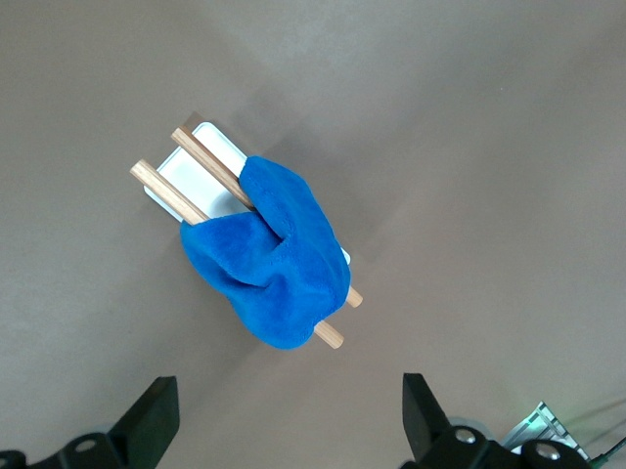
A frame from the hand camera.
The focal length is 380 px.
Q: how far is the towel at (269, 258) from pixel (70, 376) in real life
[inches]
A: 12.9 in
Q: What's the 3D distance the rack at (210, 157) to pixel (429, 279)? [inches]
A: 13.2 in
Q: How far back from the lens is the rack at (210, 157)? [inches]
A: 12.8 in
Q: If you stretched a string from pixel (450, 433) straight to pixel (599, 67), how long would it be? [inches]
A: 23.8 in
